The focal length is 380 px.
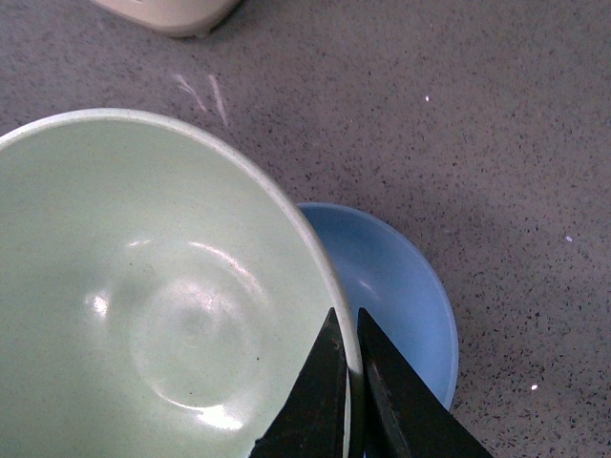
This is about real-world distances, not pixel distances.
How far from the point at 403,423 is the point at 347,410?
0.018 metres

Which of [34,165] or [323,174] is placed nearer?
[34,165]

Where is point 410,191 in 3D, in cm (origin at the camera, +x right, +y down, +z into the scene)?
(6.5, -2.6, 23.6)

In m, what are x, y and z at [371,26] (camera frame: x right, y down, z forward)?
(0.048, -0.151, 0.274)

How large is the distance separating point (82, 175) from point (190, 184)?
0.033 metres

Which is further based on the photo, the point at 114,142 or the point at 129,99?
the point at 129,99

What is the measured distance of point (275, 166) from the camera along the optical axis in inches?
9.64

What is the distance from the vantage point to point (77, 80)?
270 mm

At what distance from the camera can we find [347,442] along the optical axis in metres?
0.079

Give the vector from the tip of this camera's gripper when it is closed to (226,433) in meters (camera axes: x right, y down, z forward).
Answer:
(-0.036, 0.049, 0.035)

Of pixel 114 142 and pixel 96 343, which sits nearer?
pixel 114 142

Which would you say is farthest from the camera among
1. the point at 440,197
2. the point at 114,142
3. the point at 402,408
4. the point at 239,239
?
the point at 440,197

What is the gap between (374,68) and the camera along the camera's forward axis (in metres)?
0.264

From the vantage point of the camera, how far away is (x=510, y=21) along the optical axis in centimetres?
27.0

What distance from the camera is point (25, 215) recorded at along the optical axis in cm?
12.2

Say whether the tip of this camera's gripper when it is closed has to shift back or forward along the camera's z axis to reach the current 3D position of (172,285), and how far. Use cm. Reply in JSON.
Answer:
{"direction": "forward", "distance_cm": 4.1}

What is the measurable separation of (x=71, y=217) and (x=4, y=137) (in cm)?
4.0

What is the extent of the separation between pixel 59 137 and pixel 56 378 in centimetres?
9.4

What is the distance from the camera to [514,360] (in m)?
0.206

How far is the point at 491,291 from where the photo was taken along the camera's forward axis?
0.217 meters

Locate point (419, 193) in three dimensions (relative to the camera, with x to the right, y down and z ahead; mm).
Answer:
(71, -25, 236)

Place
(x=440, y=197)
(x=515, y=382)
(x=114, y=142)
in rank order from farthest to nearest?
1. (x=440, y=197)
2. (x=515, y=382)
3. (x=114, y=142)

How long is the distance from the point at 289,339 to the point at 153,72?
0.231 metres

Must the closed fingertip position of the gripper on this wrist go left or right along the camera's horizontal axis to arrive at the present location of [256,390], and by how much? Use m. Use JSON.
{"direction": "left", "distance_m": 0.025}

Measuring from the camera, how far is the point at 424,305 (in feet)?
0.598

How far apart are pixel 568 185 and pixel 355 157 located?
0.436 feet

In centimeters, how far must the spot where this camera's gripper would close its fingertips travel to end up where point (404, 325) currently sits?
11.2
